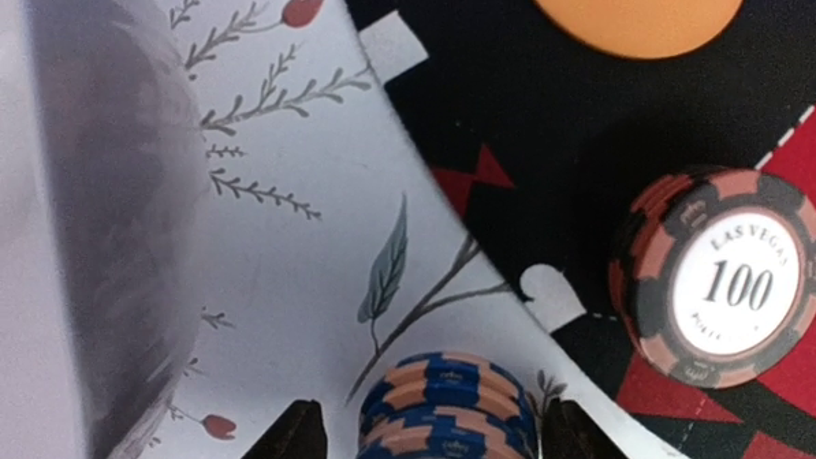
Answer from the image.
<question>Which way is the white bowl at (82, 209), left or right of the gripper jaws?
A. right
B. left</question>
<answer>B.</answer>
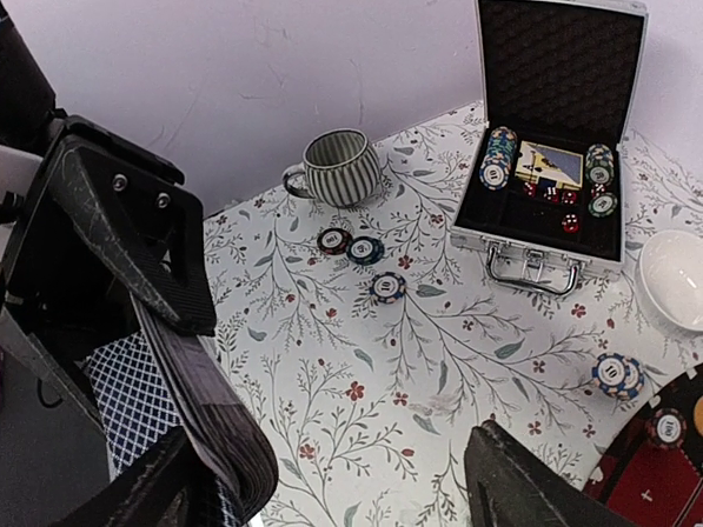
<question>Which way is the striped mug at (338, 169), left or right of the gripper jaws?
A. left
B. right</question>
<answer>B.</answer>
